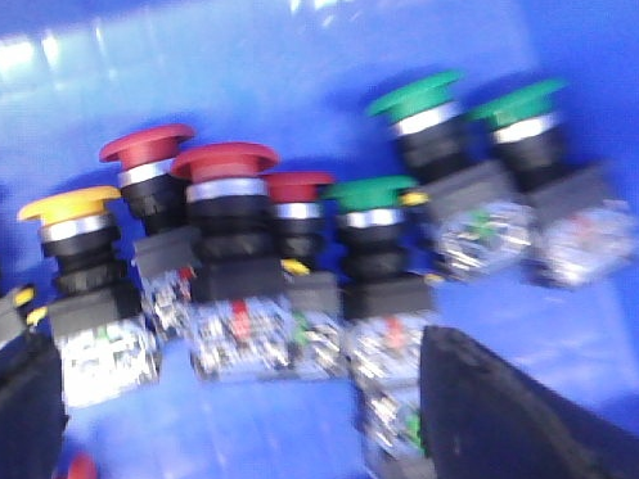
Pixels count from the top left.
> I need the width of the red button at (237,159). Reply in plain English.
The width of the red button at (237,159) is 1.2 centimeters.
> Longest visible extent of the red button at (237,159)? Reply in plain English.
The length of the red button at (237,159) is about 3.7 centimeters.
